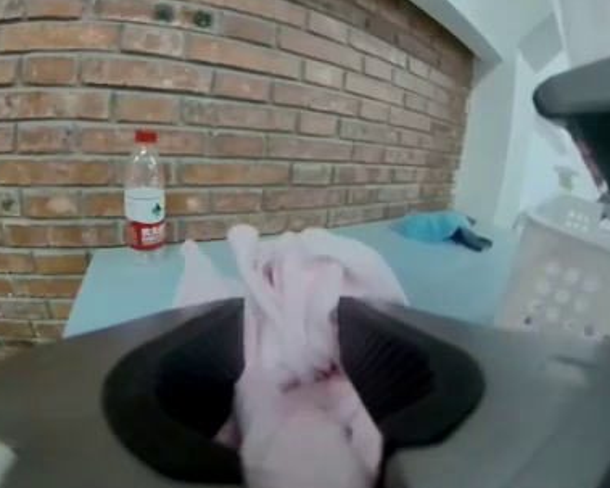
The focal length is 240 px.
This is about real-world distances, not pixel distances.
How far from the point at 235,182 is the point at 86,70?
1.158 feet

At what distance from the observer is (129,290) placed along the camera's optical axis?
12.86 inches

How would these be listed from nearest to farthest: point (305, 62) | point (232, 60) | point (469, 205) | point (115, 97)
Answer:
point (115, 97) → point (232, 60) → point (305, 62) → point (469, 205)

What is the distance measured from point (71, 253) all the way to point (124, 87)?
332 mm

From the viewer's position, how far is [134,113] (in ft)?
1.046

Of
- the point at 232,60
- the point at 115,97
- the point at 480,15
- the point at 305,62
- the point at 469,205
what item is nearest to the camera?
the point at 115,97

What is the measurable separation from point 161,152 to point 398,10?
745mm

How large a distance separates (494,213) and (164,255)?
1.142m

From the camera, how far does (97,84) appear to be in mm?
263

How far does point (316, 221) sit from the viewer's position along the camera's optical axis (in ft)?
2.073

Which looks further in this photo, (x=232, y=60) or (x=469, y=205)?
(x=469, y=205)

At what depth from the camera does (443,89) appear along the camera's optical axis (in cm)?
69.8

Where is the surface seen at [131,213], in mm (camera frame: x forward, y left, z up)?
(329, 272, 36)

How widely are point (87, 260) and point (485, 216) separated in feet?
4.274

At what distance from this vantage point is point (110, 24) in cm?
22.1

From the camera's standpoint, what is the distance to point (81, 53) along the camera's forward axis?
222mm

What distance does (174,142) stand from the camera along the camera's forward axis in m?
0.378

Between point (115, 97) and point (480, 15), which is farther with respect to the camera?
point (480, 15)

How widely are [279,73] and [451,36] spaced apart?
764 mm

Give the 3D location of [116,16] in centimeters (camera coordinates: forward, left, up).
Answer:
(21.9, 31.9, 35.6)

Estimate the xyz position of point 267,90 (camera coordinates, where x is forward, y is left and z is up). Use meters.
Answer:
(0.419, 0.074, 0.305)

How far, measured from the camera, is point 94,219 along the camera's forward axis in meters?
0.363
